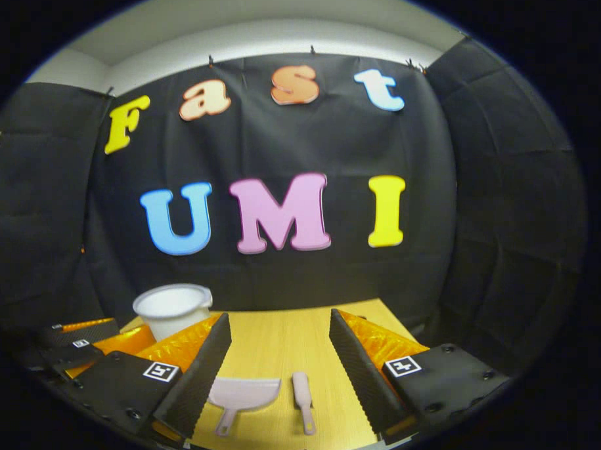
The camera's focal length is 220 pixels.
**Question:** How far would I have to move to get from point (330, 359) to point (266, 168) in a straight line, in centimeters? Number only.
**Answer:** 52.8

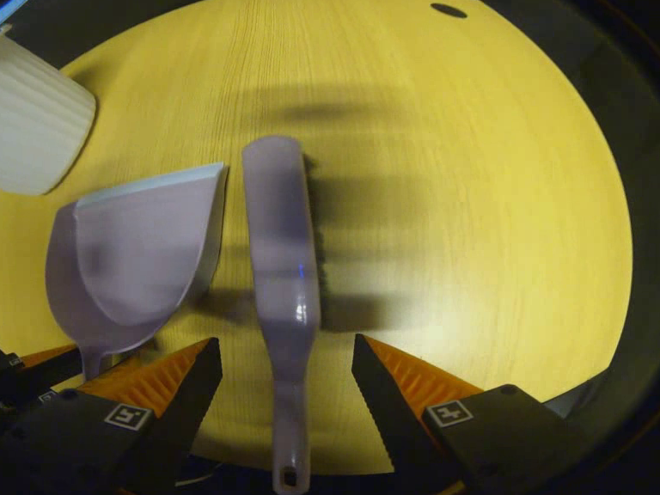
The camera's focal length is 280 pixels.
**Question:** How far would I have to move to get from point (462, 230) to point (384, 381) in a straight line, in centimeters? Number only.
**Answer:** 13.6

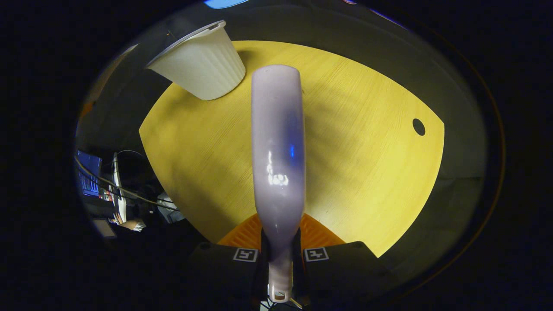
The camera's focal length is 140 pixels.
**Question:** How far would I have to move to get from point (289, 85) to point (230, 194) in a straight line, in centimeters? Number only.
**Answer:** 19.8

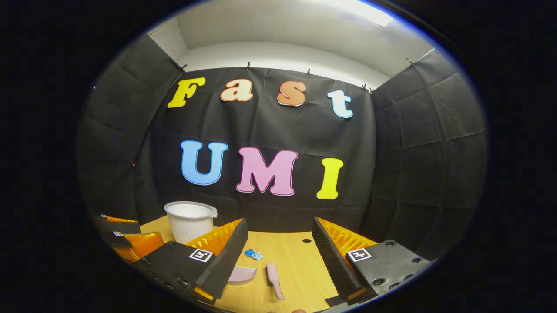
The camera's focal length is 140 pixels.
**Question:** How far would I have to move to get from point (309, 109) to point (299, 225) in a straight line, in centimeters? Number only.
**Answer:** 85.8

